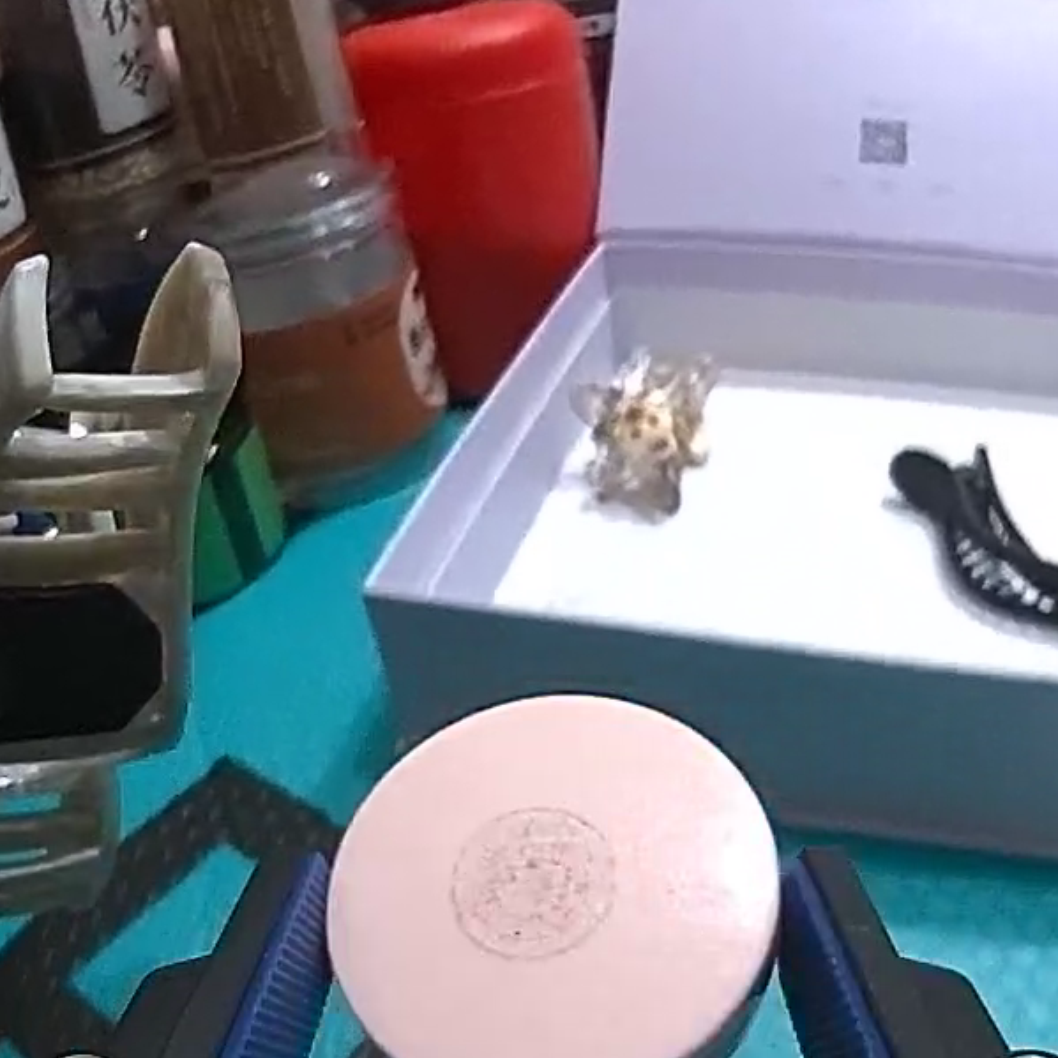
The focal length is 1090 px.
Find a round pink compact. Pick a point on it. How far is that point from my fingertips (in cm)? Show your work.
Where the fingertips would meet: at (566, 880), depth ≈ 12.9 cm
Round pink compact: at (555, 892), depth ≈ 11.0 cm
Ahead = object depth − fingertip depth = 11.0 − 12.9 = -1.9 cm
Right of the fingertips ≈ -0.1 cm
Down from the fingertips ≈ -0.4 cm
Distance = √(ahead² + right² + down²) = √((-1.9)² + (-0.1)² + (-0.4)²) = 1.9 cm
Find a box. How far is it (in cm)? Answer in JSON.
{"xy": [878, 184], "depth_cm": 37.8}
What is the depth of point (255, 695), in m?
0.32
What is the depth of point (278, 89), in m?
0.33
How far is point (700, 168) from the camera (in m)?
0.40
